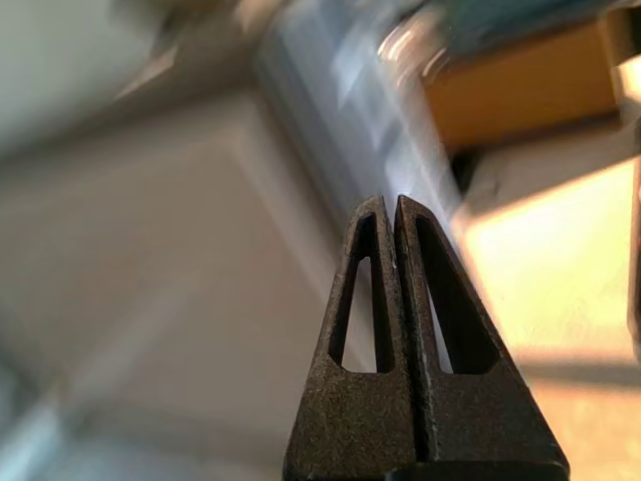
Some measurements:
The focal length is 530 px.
Input: Looking at this photo, what's the depth of the surface at (148, 192), in m?
Output: 0.330
Input: Distance of the surface at (284, 173) from the lens, in m?
Output: 0.273
Input: What's the depth of the surface at (10, 404) in this frame, in m?
Output: 0.684
Input: How far is the surface at (268, 345) from me, looking through this camera, in m?
Output: 0.356
Input: The surface at (19, 406) vs the surface at (217, 224): how much deeper into the scene is the first, in m?
Output: 0.376
Input: how far is it the surface at (148, 192) to the surface at (10, 404)
(in m)
Output: 0.511
Input: Camera-to-surface at (161, 181) range, in m?
Output: 0.317
